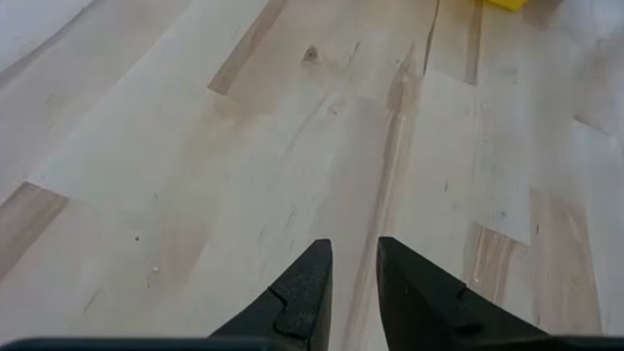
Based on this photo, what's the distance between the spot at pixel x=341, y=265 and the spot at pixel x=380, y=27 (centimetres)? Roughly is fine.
21 cm
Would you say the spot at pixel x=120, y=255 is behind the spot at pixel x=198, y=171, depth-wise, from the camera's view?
no
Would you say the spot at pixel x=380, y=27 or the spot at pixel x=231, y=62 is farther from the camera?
the spot at pixel x=380, y=27
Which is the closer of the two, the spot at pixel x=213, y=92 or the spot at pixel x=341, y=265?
the spot at pixel x=341, y=265
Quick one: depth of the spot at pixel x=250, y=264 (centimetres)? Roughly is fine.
19 cm
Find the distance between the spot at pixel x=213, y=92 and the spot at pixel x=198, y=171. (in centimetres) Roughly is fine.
6 cm
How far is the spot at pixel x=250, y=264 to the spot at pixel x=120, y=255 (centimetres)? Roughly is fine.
6 cm
